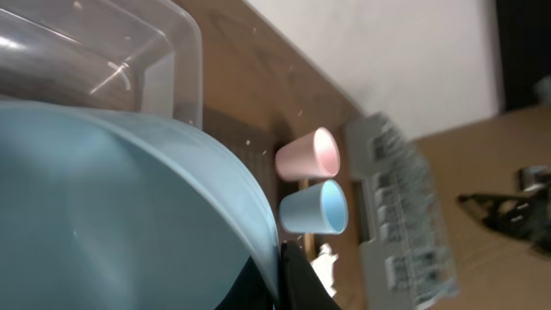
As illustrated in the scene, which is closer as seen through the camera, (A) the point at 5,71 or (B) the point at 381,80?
(A) the point at 5,71

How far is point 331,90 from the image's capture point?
0.761 m

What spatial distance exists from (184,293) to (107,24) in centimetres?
24.8

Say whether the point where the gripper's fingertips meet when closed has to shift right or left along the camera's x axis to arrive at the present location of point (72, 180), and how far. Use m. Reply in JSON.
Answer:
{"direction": "left", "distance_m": 0.089}

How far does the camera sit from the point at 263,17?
0.565 meters

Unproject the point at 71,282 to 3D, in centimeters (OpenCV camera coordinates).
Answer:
(-9.4, 5.8, 12.7)

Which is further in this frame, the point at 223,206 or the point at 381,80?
the point at 381,80

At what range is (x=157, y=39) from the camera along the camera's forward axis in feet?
0.849

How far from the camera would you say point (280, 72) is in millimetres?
561

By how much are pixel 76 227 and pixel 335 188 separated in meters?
0.348

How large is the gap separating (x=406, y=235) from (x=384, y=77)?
423 mm

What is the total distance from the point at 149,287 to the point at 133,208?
0.041 metres

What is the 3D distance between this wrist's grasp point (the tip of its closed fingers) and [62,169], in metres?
0.096

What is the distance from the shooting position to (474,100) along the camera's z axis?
0.903 metres

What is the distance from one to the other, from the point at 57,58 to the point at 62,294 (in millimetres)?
217

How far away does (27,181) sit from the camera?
111 mm

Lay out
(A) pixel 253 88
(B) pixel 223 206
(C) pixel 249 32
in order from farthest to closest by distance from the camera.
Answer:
(C) pixel 249 32 > (A) pixel 253 88 > (B) pixel 223 206

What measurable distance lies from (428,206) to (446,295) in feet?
0.960

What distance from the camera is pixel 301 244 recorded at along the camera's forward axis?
0.461m

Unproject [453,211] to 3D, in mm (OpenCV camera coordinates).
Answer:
(642, 203, 1014)

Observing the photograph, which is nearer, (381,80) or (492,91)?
(381,80)

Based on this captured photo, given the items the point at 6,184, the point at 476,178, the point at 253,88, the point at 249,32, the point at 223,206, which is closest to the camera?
the point at 223,206

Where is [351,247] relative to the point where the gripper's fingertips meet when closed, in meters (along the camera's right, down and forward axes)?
(0.164, 0.168, 0.518)

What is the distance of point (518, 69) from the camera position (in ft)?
2.513

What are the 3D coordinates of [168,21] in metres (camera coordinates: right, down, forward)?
(-0.097, -0.119, 0.246)

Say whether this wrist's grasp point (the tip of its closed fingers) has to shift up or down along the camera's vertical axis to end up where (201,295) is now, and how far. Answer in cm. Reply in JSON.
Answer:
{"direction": "down", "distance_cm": 3.3}

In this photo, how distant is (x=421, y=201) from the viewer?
3.015 feet
